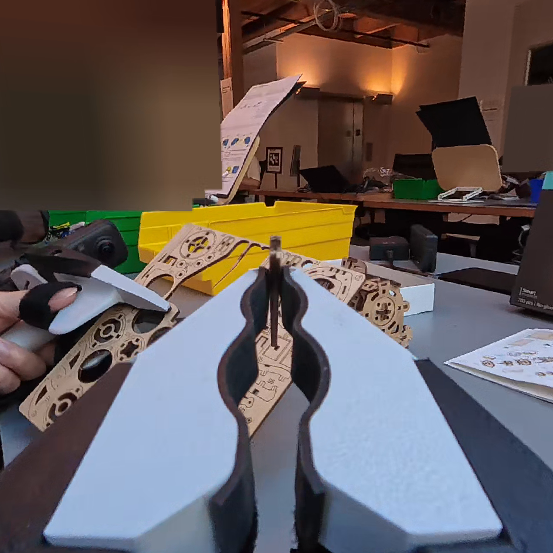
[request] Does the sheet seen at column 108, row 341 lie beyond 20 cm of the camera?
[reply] yes
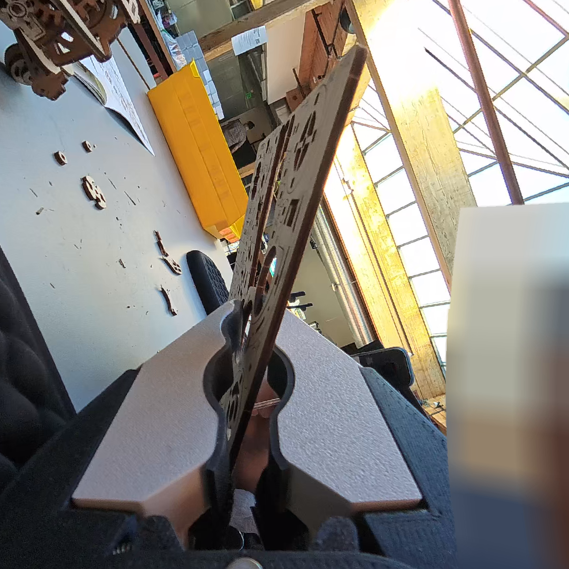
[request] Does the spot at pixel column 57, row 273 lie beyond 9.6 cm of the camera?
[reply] yes
